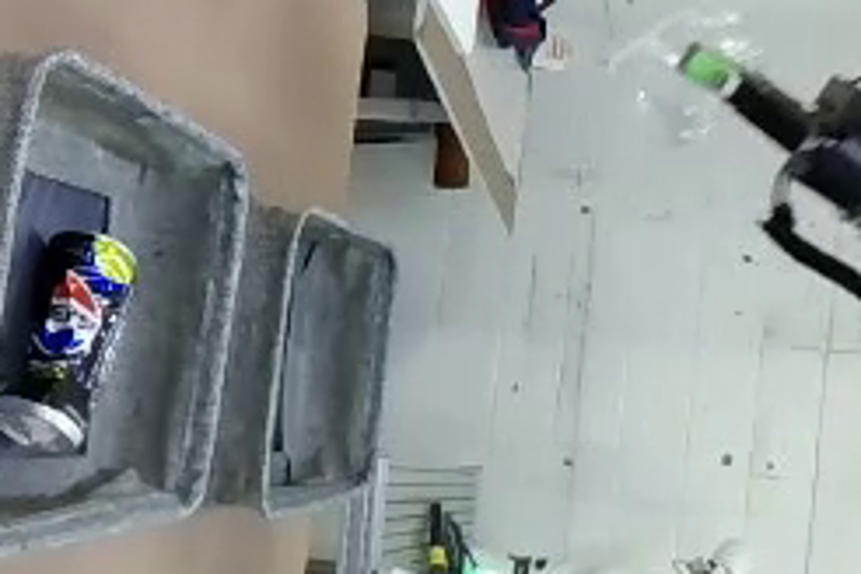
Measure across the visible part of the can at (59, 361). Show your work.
Physical size ≈ 11.8 cm
Edges: (33, 448), (97, 237)
Apparent size = √((97 − 33)² + (448 − 237)²) = 220 px
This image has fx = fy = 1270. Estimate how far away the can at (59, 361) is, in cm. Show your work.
Distance from the camera = focal length × physical size / apparent size = 1270 × 11.8 / 220 = 68.1 cm
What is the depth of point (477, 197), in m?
3.744
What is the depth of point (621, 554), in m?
3.595
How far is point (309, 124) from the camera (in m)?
1.110
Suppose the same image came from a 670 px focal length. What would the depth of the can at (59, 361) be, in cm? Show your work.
Distance from the camera = focal length × physical size / apparent size = 670 × 11.8 / 220 = 35.9 cm
